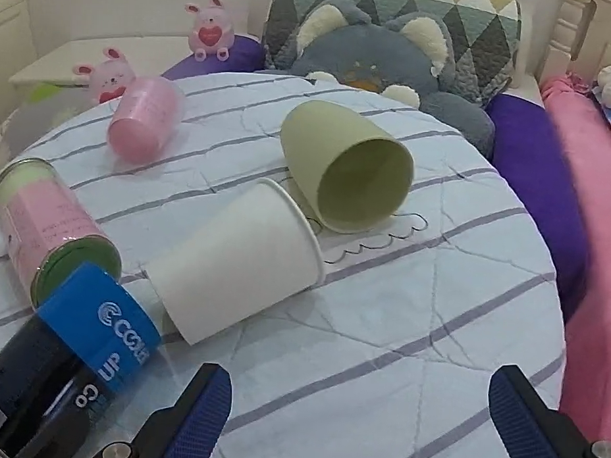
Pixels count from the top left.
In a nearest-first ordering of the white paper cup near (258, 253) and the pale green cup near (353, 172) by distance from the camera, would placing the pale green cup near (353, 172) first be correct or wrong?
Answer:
wrong
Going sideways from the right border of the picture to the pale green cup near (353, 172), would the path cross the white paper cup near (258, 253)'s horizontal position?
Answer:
no
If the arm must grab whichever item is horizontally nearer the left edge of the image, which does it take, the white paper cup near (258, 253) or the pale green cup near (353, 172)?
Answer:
the white paper cup
